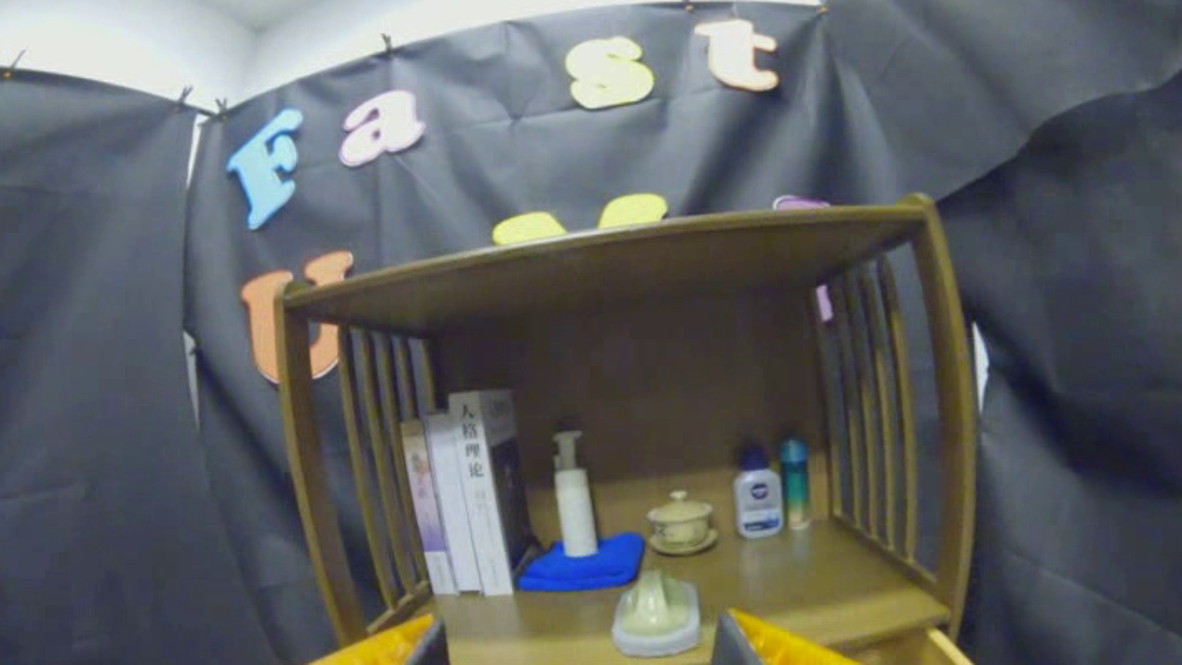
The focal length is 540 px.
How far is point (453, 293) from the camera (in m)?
0.49
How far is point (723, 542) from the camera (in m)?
0.66
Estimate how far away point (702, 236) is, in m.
0.40
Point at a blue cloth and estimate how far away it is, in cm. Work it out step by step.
Position in the image: (557, 574)
Edges: (521, 573), (642, 556)
Span in the image = sqrt((642 - 521)^2 + (573 - 556)^2) = 122 px
Actual span: about 14.4 cm
Distance = focal length * actual span / span in the image = 540 * 14.4 / 122 = 63.7 cm
